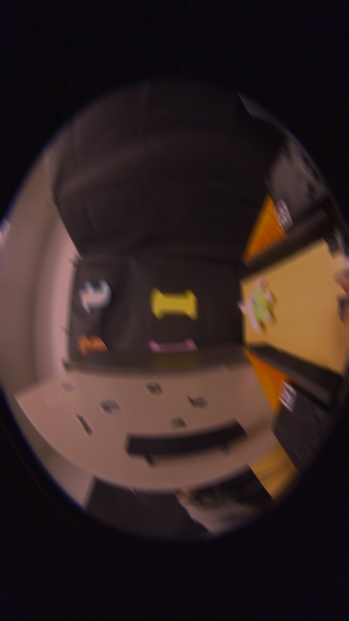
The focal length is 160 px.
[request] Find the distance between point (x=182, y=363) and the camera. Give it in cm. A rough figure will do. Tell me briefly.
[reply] 48 cm from the camera.
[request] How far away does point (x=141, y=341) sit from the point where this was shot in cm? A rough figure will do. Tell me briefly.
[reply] 93 cm, roughly.
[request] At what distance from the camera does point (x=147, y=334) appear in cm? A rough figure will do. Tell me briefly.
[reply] 94 cm or so.
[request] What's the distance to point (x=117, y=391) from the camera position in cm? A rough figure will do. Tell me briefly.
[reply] Depth: 30 cm.
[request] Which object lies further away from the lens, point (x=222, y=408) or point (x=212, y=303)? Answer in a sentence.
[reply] Point (x=212, y=303) lies farther out.
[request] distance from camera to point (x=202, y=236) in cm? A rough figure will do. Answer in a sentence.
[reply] The camera is 90 cm from point (x=202, y=236).
